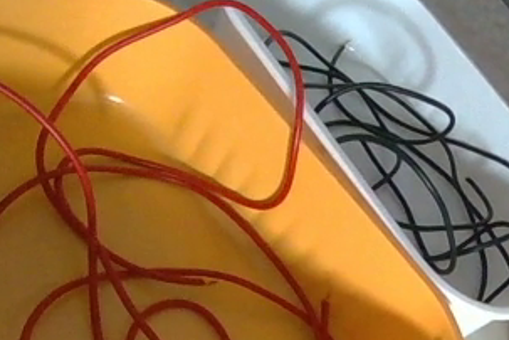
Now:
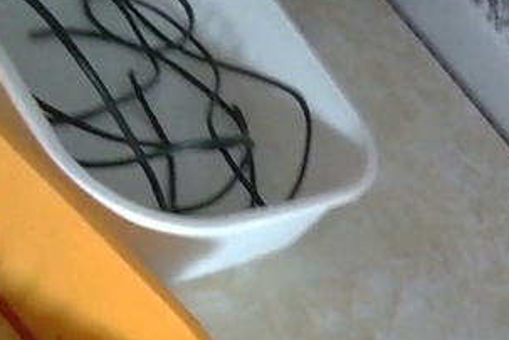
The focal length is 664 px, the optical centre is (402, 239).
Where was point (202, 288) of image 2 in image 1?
hidden
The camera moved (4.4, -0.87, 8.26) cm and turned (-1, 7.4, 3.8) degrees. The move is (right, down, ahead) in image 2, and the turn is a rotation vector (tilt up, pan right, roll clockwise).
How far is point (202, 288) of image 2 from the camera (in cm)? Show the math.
Match in image 1: hidden, so can't triangulate
Estimated depth ≈ 30.2 cm
